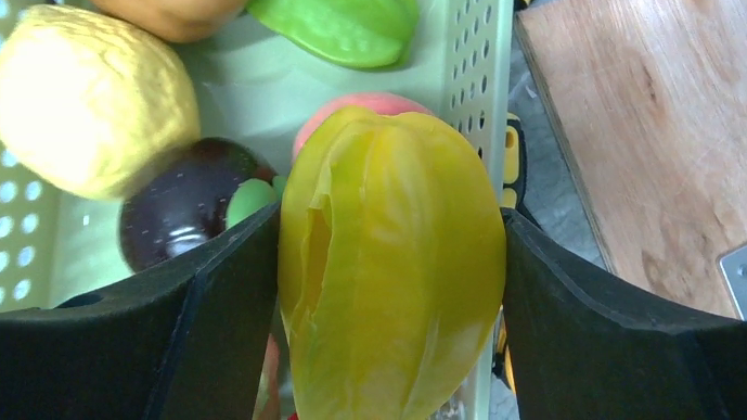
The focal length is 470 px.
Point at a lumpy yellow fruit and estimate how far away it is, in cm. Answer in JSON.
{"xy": [91, 94], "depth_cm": 17.1}
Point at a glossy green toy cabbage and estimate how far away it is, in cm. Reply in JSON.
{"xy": [391, 234], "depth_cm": 10.3}
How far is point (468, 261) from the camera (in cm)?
11.4
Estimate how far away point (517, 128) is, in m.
0.242
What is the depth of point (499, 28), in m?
0.182
